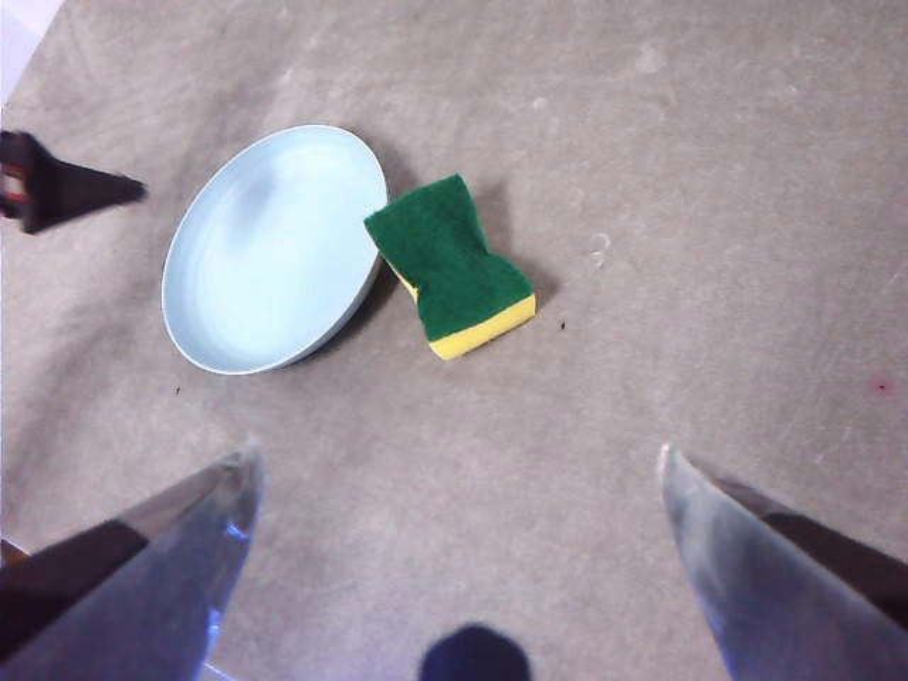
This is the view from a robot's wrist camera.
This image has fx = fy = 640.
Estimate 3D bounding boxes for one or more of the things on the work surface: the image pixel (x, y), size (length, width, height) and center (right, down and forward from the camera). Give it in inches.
green and yellow sponge: [466, 295]; [3.8, 2.5, 2.2]; [0.1, -1.7, 15.1] in

